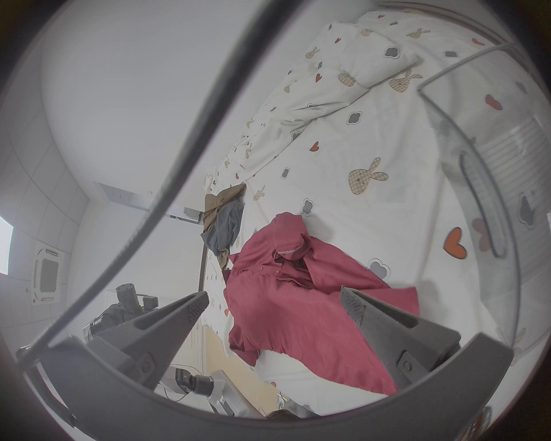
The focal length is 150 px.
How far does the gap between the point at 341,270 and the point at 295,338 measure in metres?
0.20

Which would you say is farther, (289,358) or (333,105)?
(333,105)

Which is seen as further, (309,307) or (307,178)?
(307,178)

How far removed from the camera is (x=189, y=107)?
81.7cm

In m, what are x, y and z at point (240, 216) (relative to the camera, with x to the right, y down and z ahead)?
(-0.178, -0.028, 0.754)

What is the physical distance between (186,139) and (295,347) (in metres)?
1.52

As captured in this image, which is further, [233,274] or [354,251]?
[233,274]

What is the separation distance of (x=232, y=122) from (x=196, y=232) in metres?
2.98

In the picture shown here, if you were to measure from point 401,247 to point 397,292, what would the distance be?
0.222 ft

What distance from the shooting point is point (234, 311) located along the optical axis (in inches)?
18.21

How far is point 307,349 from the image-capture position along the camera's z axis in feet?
0.82

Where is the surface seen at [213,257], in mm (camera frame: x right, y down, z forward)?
(-468, 272, 1066)

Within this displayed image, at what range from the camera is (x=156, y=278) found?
2.40 m

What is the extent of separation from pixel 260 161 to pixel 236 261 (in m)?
0.47

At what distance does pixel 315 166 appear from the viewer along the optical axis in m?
0.40

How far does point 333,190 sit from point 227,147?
1.18 m

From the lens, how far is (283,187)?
1.661 ft

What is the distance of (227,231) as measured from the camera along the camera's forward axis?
730 mm

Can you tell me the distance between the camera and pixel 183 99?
75.6 cm

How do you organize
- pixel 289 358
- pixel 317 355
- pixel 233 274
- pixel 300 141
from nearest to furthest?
pixel 317 355, pixel 289 358, pixel 300 141, pixel 233 274

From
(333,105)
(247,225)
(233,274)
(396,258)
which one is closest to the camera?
(396,258)

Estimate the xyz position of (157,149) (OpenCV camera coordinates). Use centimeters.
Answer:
(-116.3, -70.9, 114.0)

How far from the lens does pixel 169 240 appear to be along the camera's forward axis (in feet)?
9.42
